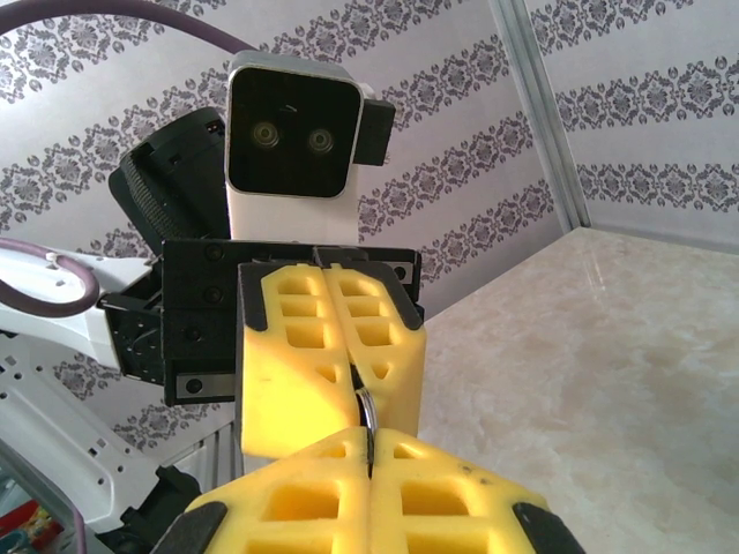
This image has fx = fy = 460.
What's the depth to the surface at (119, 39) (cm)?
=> Its depth is about 61.3 centimeters.
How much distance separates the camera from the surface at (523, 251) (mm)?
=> I'd say 881 millimeters.
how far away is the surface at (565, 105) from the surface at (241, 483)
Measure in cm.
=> They're about 85.4 centimeters apart.
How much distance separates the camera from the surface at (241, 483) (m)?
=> The depth is 0.069 meters.
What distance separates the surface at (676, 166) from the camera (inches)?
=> Approximately 25.2 inches.
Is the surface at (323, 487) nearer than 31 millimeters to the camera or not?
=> Nope
